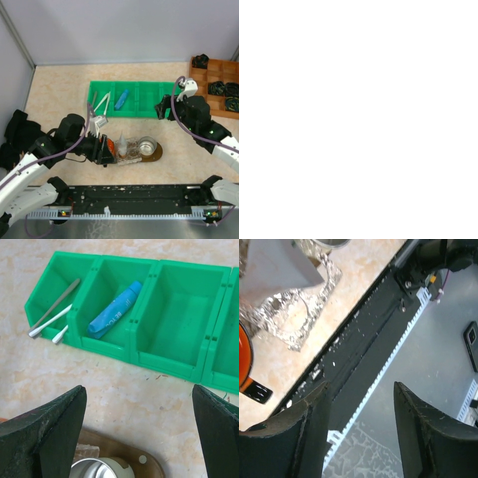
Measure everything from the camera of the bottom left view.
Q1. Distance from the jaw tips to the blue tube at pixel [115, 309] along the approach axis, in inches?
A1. 10.6

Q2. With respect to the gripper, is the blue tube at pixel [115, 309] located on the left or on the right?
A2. left

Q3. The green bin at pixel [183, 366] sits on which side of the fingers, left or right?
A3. right

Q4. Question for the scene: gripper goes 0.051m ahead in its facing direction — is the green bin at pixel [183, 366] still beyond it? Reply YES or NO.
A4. YES

